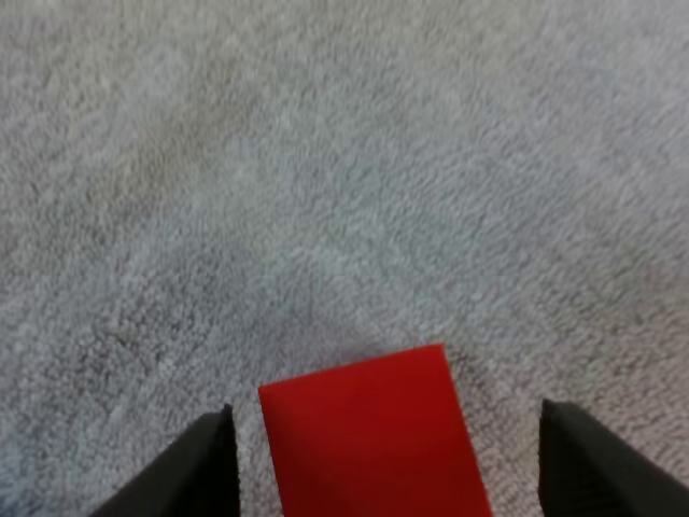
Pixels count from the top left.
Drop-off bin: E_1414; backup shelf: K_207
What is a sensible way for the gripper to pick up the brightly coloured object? Grip it by two opposite sides
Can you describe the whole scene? A plain red block sits at the bottom of the view, between two dark gripper fingers. The rest of the view is a grey, textured surface that looks like carpet or plush fabric.
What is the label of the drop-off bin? The drop-off bin is labelled E_1414.
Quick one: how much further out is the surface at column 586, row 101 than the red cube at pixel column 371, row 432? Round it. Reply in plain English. About 3 in.
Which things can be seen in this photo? A red block, a soft-looking grey surface and two dark gripper fingers.
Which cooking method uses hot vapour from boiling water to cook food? Steaming
